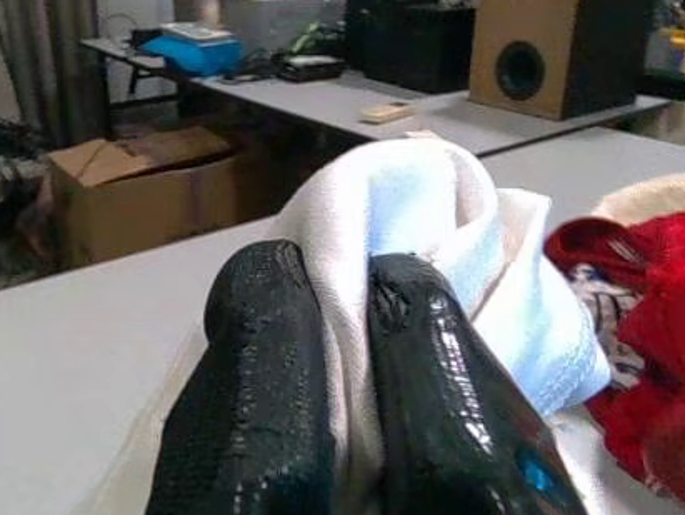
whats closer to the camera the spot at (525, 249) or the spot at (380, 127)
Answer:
the spot at (525, 249)
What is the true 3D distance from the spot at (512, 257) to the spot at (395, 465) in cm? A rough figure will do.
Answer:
7cm
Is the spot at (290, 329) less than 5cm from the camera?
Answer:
nope
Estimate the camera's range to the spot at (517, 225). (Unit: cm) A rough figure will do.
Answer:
12cm
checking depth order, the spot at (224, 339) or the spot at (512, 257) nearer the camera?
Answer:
the spot at (224, 339)
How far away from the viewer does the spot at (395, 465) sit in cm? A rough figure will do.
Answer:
6cm
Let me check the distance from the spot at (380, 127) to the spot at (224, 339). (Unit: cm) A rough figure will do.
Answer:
117cm
